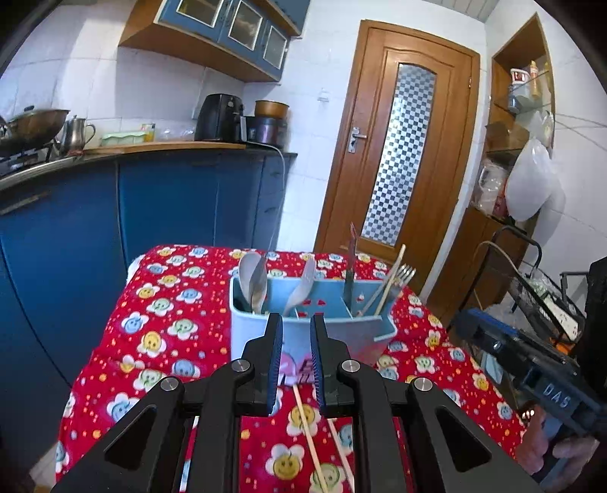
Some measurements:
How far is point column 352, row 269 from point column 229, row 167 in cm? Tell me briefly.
Somewhere around 87.2 centimetres.
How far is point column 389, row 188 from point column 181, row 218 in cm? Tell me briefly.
Somewhere around 123.8 centimetres.
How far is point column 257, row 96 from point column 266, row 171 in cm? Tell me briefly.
Somewhere around 73.6 centimetres.
